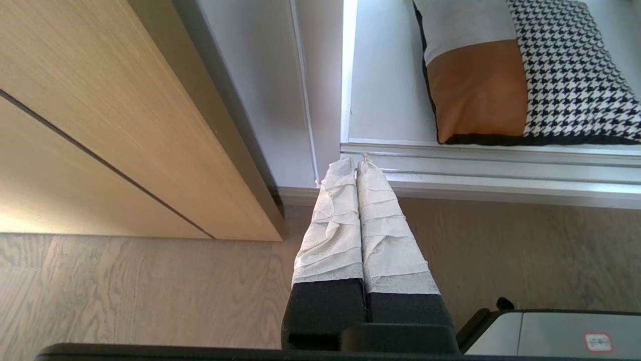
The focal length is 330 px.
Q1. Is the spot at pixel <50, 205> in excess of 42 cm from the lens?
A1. yes

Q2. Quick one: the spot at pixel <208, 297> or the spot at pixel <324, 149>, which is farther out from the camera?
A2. the spot at pixel <208, 297>

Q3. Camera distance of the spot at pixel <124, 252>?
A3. approximately 73.3 cm

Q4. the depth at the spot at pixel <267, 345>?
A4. approximately 65.3 cm

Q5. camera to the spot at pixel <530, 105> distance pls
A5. approximately 64.3 cm

